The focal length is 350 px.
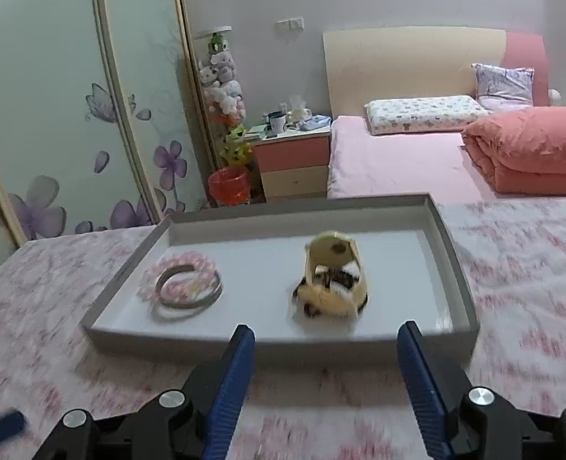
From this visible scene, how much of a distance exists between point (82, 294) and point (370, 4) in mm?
2142

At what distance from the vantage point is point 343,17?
1.818 m

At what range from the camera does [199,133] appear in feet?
7.362

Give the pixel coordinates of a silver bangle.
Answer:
(185,283)

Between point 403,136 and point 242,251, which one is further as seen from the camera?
point 403,136

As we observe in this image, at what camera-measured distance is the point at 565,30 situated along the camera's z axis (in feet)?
4.786

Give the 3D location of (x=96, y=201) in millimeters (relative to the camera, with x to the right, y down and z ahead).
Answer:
(-794, -126, 1311)

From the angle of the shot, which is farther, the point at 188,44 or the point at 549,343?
the point at 188,44

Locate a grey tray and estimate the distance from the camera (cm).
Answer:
[272,342], 21.6 cm

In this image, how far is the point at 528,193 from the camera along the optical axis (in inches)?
37.02

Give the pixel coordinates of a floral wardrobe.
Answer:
(19,104)

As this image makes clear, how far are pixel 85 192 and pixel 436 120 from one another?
1658mm

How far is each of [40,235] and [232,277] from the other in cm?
103.1

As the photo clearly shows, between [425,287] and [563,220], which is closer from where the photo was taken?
[425,287]

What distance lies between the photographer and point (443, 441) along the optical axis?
59mm

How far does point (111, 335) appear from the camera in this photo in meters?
0.254

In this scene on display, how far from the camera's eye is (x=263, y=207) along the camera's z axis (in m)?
0.408

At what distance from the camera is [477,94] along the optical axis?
1.736 meters

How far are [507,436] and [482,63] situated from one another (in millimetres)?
2287

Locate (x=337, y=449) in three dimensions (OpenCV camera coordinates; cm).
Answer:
(2.9, 12.8, 17.2)

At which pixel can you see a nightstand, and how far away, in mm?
(291,159), 1981 mm

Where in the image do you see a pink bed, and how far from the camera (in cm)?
(411, 159), 134.3 cm
